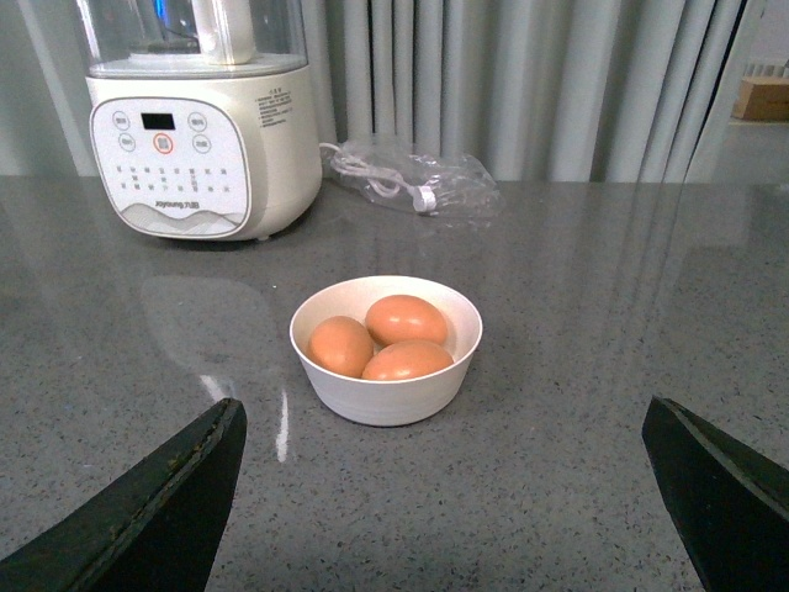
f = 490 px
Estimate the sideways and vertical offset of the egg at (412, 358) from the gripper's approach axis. In the gripper's frame, pointing the fingers straight at the egg at (412, 358) calls for a shift of 0.1 cm right and 9.8 cm down.
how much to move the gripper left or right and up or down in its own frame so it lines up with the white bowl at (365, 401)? Move the gripper 2.5 cm left and 11.3 cm down.
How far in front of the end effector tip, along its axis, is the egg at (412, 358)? The egg at (412, 358): 15.0 cm.
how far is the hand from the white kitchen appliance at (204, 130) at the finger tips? That's about 41.6 cm.
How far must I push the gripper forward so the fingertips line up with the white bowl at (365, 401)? About 13.1 cm, forward only.
